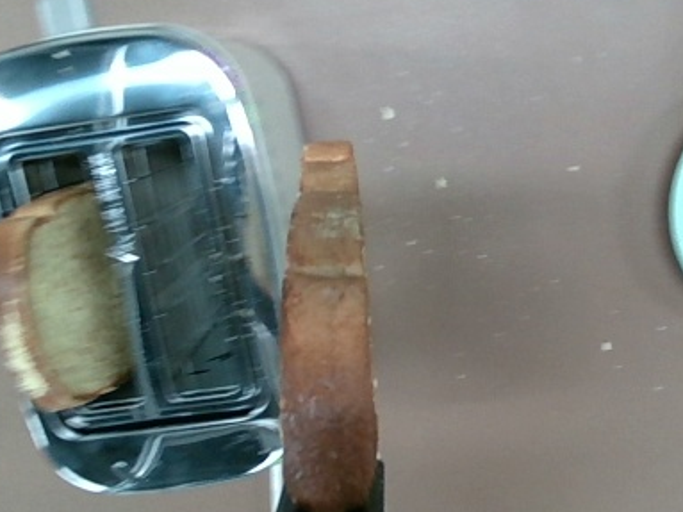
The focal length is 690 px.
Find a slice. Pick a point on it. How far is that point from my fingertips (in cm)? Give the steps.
Where the fingertips would meet: pixel (335, 499), depth ≈ 16.4 cm
Slice: pixel (57, 293), depth ≈ 33.3 cm
Ahead = object depth − fingertip depth = 33.3 − 16.4 = 16.9 cm
Right of the fingertips ≈ -14.5 cm
Down from the fingertips ≈ -3.5 cm
Distance = √(ahead² + right² + down²) = √(16.9² + (-14.5)² + (-3.5)²) = 22.5 cm
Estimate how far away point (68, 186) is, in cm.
36.8
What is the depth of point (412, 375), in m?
0.561
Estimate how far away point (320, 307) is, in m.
0.140
